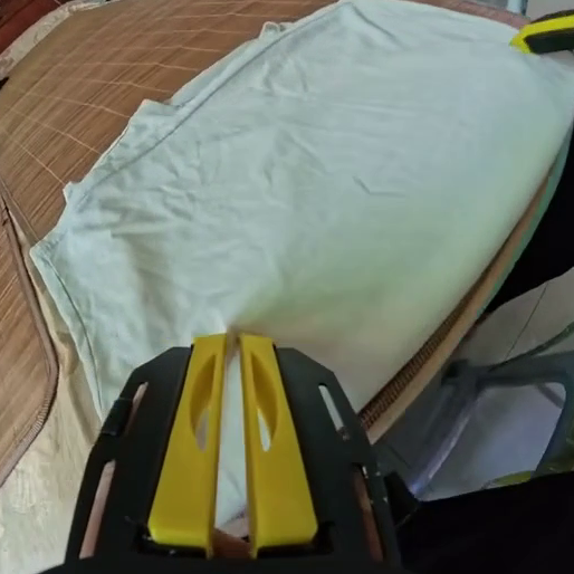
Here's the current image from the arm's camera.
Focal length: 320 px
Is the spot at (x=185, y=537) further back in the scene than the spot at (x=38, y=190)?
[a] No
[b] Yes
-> [a]
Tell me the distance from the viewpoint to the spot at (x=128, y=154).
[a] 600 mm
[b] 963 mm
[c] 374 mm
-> [c]
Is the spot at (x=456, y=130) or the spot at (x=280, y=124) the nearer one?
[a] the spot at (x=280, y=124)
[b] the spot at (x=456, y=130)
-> [b]
